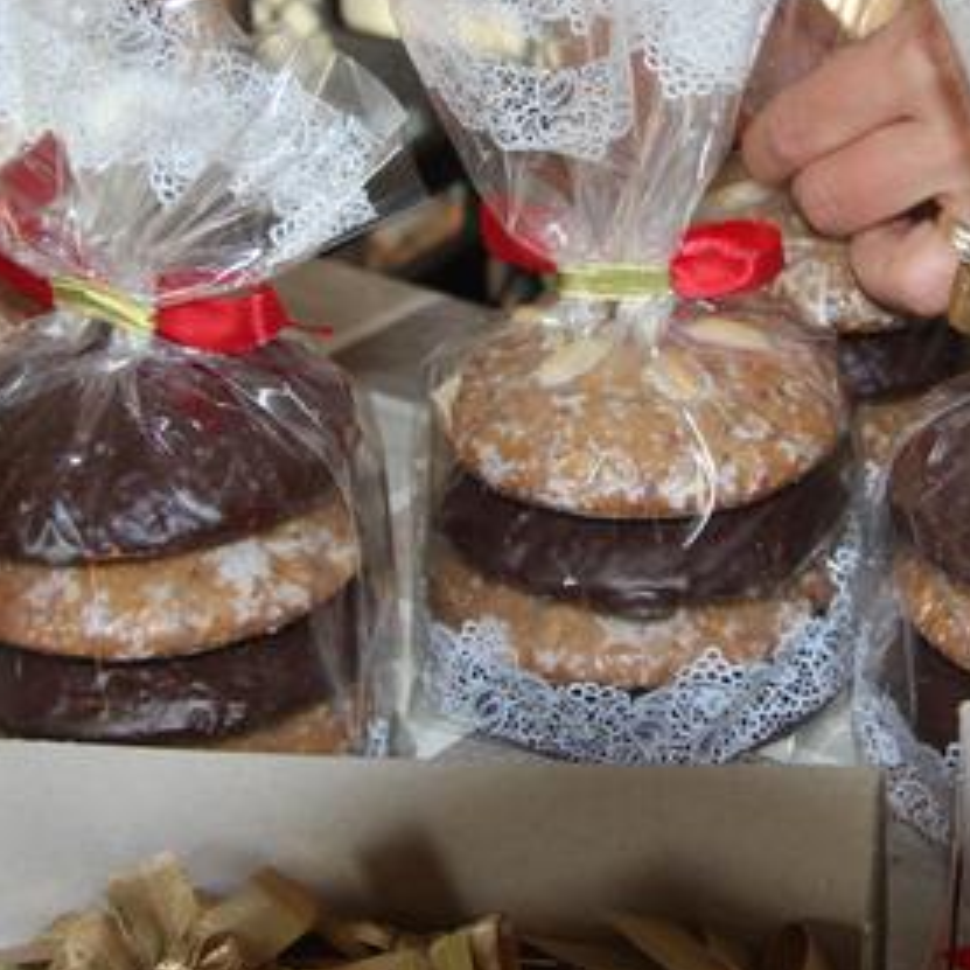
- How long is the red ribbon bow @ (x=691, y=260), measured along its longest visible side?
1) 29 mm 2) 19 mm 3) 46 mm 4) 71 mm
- 4
